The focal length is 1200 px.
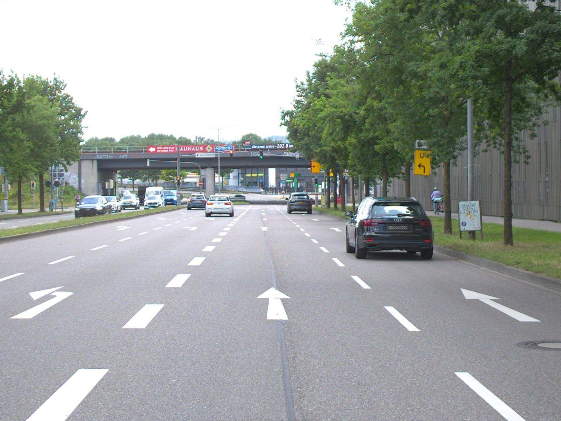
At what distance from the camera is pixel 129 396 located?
8.82 metres

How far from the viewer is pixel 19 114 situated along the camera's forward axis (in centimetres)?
7910

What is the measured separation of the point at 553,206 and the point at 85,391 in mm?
48367

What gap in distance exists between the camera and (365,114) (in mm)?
59336

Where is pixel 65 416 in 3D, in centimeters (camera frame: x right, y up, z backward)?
(-144, -137, -807)

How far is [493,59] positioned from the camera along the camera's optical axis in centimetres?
2761

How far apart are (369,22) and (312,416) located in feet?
111

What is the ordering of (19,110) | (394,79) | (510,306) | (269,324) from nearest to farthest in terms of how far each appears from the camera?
(269,324), (510,306), (394,79), (19,110)

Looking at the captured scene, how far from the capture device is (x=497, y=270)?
23717 millimetres

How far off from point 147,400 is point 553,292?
11.3 meters

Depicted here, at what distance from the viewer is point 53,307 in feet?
50.3

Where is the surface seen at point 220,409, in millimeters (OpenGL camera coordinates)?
(-419, -1382, -8390)

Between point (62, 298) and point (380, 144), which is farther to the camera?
point (380, 144)

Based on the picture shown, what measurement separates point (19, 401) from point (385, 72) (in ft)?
107

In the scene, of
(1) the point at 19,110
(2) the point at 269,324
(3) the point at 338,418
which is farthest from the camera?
(1) the point at 19,110

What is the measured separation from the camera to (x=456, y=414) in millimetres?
8298

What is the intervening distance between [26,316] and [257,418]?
677 centimetres

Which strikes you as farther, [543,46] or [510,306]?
[543,46]

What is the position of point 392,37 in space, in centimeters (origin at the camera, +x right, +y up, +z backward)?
(374, 571, -4000)

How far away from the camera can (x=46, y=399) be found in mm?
8649

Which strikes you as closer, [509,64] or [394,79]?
[509,64]

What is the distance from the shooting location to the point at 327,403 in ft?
28.4

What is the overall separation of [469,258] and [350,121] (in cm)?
3218
